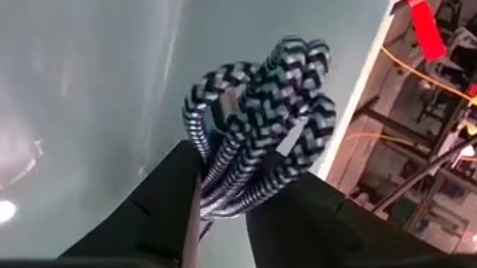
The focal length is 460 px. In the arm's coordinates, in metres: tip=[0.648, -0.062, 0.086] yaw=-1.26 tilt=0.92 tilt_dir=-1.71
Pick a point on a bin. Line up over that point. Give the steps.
Bin: at (63, 34)
Spot straight below the gripper: (52, 50)
Offset right in the picture: about 0.004 m
Offset up in the picture: about 0.004 m
Picture right, in the arm's axes = (cos(yaw), sin(yaw)) = (cos(-1.26), sin(-1.26)) = (0.306, -0.952)
Picture up, in the arm's axes = (-sin(yaw), cos(yaw)) = (0.952, 0.306)
Move = offset right * picture right + offset up * picture up = 0.004 * (0.306, -0.952) + 0.004 * (0.952, 0.306) = (0.005, -0.003) m
Goal = tip + move = (0.648, -0.062) + (0.005, -0.003) = (0.653, -0.065) m
Length of the move = sqrt(0.005^2 + (-0.003)^2) = 0.006 m
Lined up before the move (within 0.02 m)? 0.006 < 0.02, so yes
